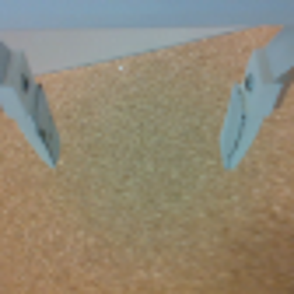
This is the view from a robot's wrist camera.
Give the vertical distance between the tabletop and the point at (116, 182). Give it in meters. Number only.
0.00
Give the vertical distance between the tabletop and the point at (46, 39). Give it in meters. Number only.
0.05
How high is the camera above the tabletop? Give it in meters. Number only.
0.31
